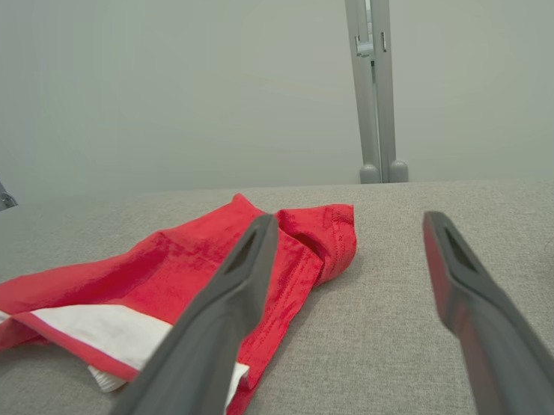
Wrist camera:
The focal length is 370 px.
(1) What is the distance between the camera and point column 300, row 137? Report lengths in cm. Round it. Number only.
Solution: 76
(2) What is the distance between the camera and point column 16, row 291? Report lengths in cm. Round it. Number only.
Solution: 31
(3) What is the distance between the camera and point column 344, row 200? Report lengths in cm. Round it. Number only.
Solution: 41
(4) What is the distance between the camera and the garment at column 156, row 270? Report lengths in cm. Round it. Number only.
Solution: 31
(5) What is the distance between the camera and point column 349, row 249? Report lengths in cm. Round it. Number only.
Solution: 29
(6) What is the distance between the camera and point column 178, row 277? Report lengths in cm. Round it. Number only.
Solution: 30
